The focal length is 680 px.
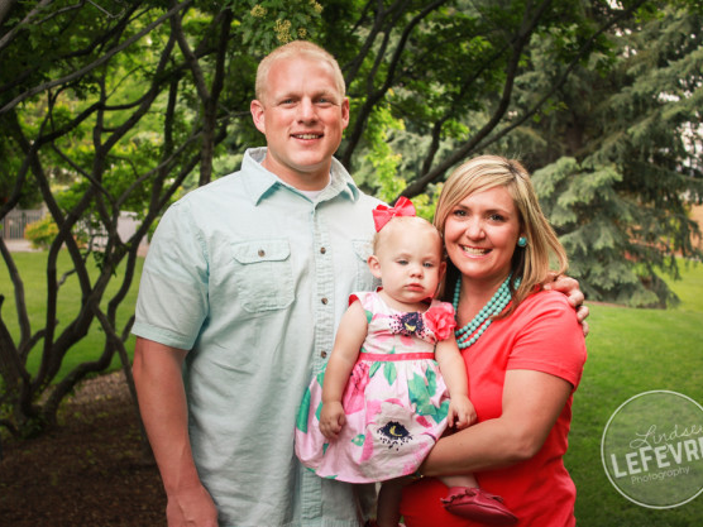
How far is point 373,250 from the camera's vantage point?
8.01 ft

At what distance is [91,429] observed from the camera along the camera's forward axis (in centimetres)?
675

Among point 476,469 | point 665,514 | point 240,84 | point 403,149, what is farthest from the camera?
point 403,149

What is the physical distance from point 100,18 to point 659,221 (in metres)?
16.2

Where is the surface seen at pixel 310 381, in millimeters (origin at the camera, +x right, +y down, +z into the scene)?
(-138, 394, 2295)

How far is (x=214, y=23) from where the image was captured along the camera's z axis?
5462mm

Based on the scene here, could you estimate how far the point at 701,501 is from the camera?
209 inches

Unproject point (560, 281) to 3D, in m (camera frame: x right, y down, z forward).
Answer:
(0.70, 0.06, 2.30)

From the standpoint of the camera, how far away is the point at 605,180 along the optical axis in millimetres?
16744

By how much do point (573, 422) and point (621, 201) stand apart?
11.8m

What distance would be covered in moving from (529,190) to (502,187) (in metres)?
0.10

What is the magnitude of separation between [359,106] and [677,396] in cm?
434

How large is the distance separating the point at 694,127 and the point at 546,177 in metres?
4.22

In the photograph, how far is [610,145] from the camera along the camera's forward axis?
17562 millimetres

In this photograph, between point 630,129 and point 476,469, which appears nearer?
point 476,469

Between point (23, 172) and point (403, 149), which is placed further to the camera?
point (403, 149)

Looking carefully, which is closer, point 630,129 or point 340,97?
point 340,97

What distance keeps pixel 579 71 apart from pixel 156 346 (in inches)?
719

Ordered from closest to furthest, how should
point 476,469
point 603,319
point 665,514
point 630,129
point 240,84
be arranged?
point 476,469
point 665,514
point 240,84
point 603,319
point 630,129

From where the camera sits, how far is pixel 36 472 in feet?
18.3

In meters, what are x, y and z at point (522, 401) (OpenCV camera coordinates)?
(0.50, 0.40, 2.00)

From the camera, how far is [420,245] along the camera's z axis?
7.41ft

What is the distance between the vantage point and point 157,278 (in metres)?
2.14
